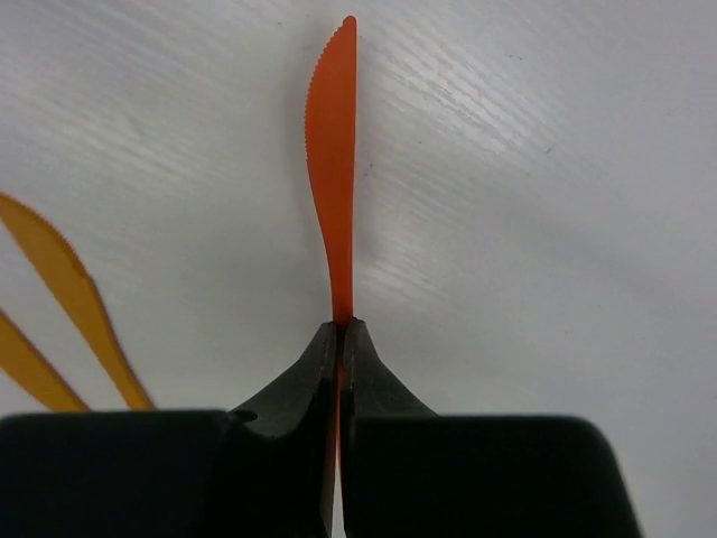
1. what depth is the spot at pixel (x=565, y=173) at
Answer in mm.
approx. 155 millimetres
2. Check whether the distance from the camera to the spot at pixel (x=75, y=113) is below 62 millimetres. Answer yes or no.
no
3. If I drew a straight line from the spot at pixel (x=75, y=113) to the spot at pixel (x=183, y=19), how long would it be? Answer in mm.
approx. 42 millimetres
